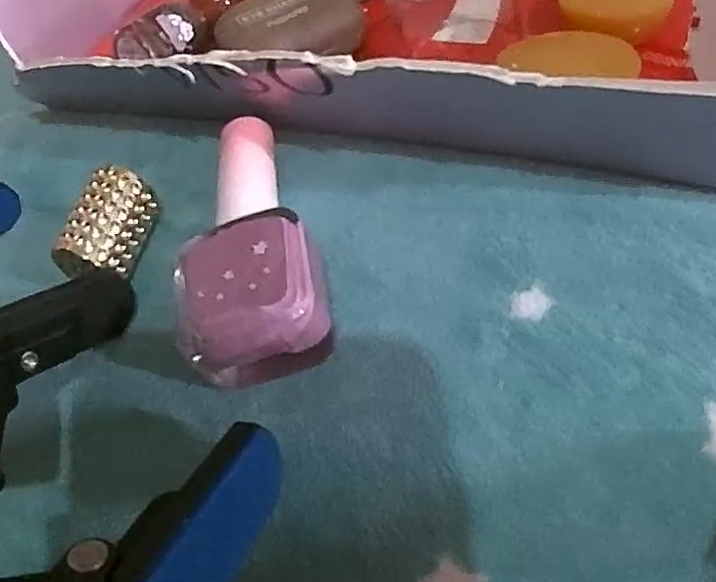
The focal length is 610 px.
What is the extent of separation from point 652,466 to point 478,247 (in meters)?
0.066

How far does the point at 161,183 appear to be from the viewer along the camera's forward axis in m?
0.195

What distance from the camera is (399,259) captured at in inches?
5.87

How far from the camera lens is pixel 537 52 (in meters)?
0.146

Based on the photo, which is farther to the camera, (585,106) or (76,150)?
(76,150)

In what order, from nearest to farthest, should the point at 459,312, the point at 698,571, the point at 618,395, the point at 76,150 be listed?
the point at 698,571 < the point at 618,395 < the point at 459,312 < the point at 76,150

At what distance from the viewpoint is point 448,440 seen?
0.122 metres

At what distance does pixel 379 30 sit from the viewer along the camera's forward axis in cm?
20.3

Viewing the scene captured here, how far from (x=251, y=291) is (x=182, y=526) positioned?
0.058 meters

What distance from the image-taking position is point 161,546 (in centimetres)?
8.2

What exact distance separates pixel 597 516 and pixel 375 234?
3.42 inches

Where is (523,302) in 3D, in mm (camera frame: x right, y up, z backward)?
(37, -3, -132)

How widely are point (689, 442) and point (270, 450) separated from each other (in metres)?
0.082

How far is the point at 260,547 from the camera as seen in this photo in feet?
0.402

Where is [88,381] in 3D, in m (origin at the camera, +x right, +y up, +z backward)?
(-0.079, -0.026, -0.162)

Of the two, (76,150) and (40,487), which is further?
(76,150)

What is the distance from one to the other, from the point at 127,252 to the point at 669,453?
0.486 feet

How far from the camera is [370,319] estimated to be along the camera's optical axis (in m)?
0.143

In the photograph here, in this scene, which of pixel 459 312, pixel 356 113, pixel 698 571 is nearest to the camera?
pixel 698 571

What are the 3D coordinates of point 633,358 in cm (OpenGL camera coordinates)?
(5.7, -1.5, -11.7)

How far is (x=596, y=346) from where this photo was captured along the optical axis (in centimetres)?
12.1

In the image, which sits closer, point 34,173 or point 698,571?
point 698,571

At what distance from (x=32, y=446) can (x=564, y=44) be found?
0.613 ft
